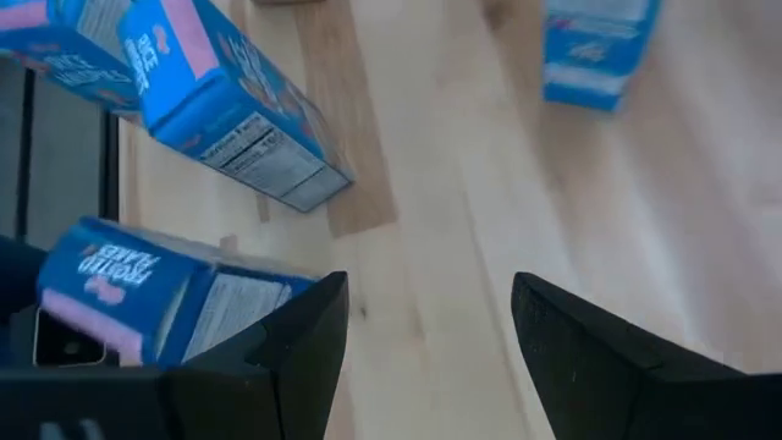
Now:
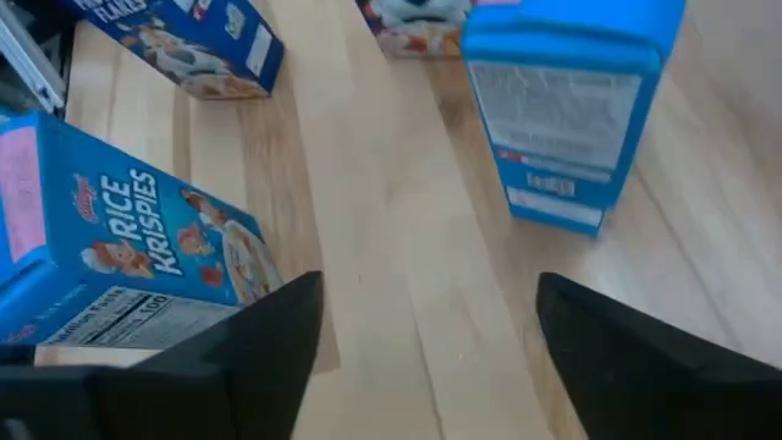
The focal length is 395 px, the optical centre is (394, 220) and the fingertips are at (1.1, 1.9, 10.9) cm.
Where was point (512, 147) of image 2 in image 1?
[565, 10]
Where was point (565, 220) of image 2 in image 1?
[589, 94]
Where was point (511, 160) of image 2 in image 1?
[560, 27]
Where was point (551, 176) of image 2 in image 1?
[589, 41]
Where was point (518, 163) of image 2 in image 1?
[565, 29]
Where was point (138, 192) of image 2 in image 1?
[249, 55]
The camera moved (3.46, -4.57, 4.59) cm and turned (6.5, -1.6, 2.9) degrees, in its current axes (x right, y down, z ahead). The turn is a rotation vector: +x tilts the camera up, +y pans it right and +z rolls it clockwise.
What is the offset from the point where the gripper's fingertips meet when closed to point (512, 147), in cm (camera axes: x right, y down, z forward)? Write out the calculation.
Match in image 1: (565, 10)
Lens distortion: small
Corrected for the turn = (565, 10) rotated by (-6.5, 1.6, -2.9) degrees = (559, 54)
Parallax in y = 54 - 147 = -93 px
Pixels from centre = 54 - 220 = -166 px
Depth = (focal length * move down - pixels from centre * move ahead) / parallax = (395 * (-4.57) - (-166) * 4.59) / (-93) = (-1805.15 - (-761.94)) / (-93) = -1043.21 / (-93) = 11.2 cm
Right of the camera = (x - centre x) * depth / focal length = (512 - 394) * 11.2 / 395 = 3.3 cm
Down from the camera = (y - centre y) * depth / focal length = (147 - 220) * 11.2 / 395 = -2.1 cm
From the fingertips = (right, down, depth) - fingertips = (3.3, -2.1, 11.2) - (1.1, 1.9, 10.9) = (2.2, -4.0, 0.3) cm
Between the fingers? no
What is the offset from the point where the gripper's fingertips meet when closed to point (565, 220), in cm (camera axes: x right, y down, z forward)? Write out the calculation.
Match in image 1: (589, 94)
Lens distortion: small
Corrected for the turn = (589, 94) rotated by (-6.5, 1.6, -2.9) degrees = (591, 131)
Parallax in y = 131 - 220 = -89 px
Pixels from centre = 131 - 220 = -89 px
Depth = (focal length * move down - pixels from centre * move ahead) / parallax = (395 * (-4.57) - (-89) * 4.59) / (-89) = (-1805.15 - (-408.51)) / (-89) = -1396.64 / (-89) = 15.7 cm
Right of the camera = (x - centre x) * depth / focal length = (565 - 394) * 15.7 / 395 = 6.8 cm
Down from the camera = (y - centre y) * depth / focal length = (220 - 220) * 15.7 / 395 = 0.0 cm
From the fingertips = (right, down, depth) - fingertips = (6.8, 0.0, 15.7) - (1.1, 1.9, 10.9) = (5.7, -1.9, 4.8) cm
Between the fingers? no
